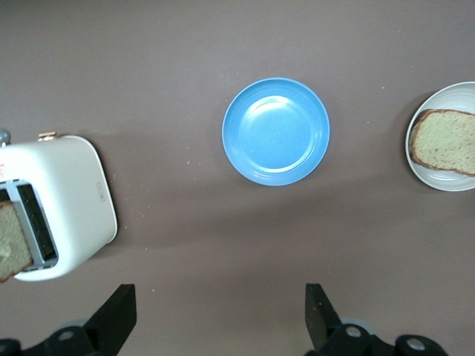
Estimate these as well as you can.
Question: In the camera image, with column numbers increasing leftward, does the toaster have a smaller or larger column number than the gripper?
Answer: Larger

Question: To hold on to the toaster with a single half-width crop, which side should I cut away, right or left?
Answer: Right

